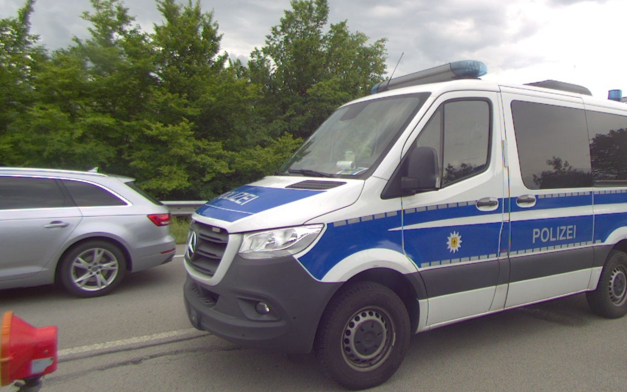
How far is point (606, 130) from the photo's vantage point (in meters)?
4.89

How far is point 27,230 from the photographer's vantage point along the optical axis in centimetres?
534

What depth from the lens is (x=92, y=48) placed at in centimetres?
1478

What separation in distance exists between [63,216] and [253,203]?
10.8ft

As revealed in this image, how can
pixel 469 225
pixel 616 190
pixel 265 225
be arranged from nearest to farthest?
pixel 265 225, pixel 469 225, pixel 616 190

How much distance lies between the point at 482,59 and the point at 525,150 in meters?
0.86

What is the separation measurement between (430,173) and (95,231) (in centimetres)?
388

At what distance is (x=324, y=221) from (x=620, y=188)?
143 inches

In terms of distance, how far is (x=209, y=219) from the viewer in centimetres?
336

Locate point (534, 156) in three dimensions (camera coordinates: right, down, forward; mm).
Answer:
(1958, -330, 3872)

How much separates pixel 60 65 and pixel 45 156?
2.52m

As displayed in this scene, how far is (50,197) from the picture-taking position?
556cm

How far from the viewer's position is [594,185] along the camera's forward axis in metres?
4.45

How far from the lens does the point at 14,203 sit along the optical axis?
18.0ft

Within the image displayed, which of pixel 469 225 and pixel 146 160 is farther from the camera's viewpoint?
pixel 146 160

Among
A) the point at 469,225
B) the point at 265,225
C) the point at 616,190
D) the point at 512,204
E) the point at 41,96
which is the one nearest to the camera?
the point at 265,225

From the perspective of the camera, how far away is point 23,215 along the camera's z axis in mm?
5360

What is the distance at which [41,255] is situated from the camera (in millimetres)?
5443

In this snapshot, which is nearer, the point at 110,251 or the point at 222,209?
the point at 222,209

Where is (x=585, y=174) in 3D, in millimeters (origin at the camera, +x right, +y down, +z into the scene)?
(2779, -211, 4403)

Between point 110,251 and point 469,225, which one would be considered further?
point 110,251

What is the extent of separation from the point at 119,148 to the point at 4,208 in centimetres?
1185

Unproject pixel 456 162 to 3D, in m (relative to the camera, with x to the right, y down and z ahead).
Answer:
(1.27, -0.28, 3.96)
